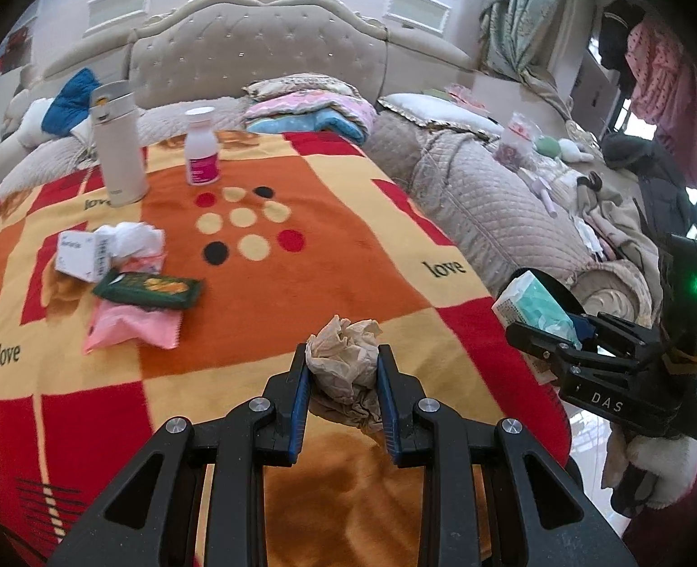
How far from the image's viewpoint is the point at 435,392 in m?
0.20

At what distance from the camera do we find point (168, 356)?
0.575ft

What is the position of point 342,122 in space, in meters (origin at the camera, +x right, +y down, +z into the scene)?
(-0.017, -0.564, 0.861)

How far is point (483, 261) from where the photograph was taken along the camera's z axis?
90.8cm

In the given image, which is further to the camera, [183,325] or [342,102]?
[342,102]

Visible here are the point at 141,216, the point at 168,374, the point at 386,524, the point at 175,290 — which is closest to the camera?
the point at 386,524

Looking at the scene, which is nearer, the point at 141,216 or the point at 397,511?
the point at 397,511

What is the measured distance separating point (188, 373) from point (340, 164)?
38.5 cm

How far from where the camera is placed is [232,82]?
1070 mm

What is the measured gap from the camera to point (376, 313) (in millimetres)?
238

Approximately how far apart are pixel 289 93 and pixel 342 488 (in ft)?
3.83

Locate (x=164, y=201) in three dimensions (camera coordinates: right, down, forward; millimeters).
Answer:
(-237, -107, 293)

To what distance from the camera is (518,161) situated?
100.1 cm

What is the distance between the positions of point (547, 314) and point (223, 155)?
48.7 cm

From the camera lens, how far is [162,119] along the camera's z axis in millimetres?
783

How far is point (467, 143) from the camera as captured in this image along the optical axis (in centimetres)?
109.6

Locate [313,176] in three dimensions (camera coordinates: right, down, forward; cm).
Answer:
(-5.2, -15.7, 38.7)

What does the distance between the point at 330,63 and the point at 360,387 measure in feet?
5.37

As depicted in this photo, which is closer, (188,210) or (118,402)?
(118,402)

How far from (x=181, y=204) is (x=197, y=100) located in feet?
4.18

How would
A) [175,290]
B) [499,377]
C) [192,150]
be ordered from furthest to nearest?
[192,150] → [499,377] → [175,290]

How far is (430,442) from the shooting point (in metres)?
0.07

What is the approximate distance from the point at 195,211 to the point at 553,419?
0.45 metres
